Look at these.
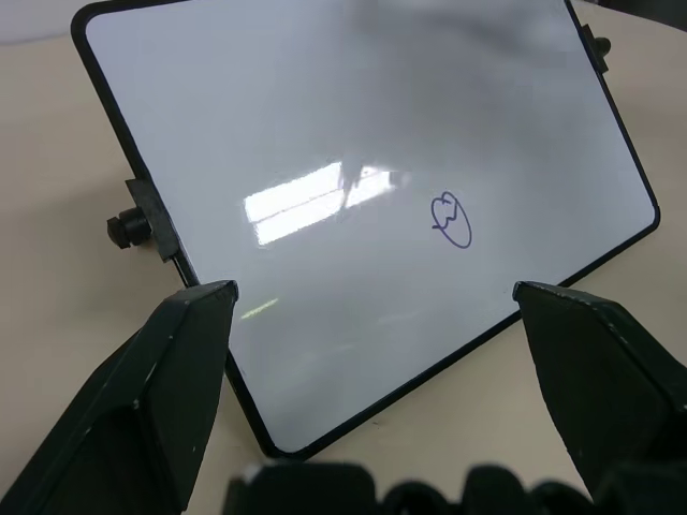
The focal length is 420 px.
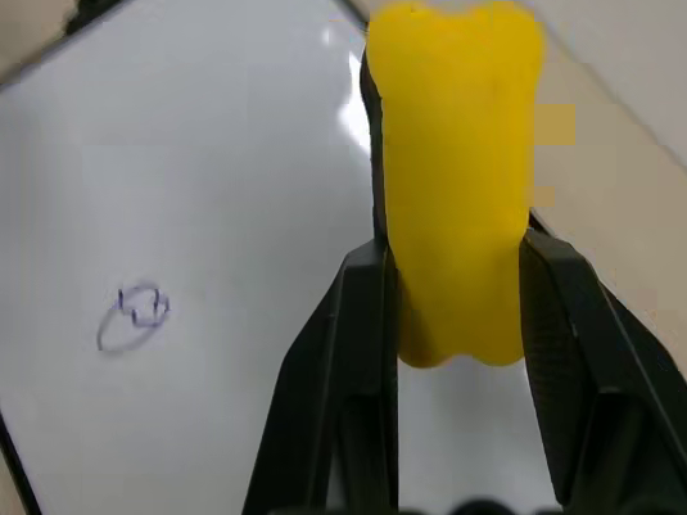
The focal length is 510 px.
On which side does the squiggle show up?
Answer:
left
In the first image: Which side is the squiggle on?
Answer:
right
